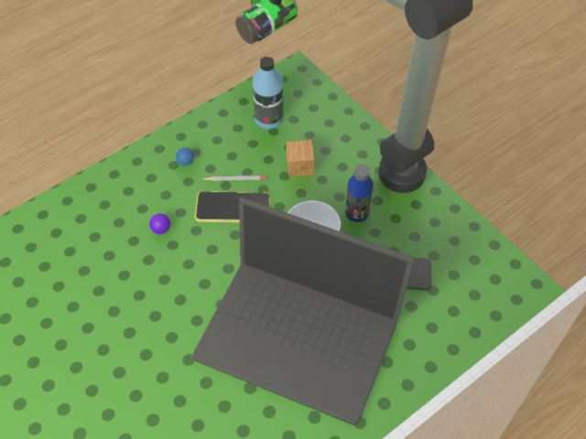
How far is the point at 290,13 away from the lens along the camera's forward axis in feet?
5.92

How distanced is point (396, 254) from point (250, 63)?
1973 millimetres

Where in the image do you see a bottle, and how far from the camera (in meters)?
[267,94], 1.694 meters

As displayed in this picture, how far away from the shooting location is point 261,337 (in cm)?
148.4

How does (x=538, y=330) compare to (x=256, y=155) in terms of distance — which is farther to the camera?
(x=256, y=155)

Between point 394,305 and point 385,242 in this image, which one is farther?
point 385,242

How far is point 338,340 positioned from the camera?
1.48m

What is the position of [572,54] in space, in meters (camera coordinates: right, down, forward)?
(1.120, -0.662, 3.208)

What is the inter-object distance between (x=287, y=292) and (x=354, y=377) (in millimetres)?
213

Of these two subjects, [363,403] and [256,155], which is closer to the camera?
[363,403]

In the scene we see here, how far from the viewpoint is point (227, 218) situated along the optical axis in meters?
1.64

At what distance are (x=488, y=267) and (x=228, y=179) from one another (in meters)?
0.56

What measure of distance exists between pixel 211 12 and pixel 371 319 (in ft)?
7.13

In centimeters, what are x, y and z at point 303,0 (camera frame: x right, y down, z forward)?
(4.5, -92.7, 338.6)

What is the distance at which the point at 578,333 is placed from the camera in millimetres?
2516

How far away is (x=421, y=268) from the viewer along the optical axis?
5.162 feet

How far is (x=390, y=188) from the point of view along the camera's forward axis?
168.3 cm

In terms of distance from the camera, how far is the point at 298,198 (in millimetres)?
1679
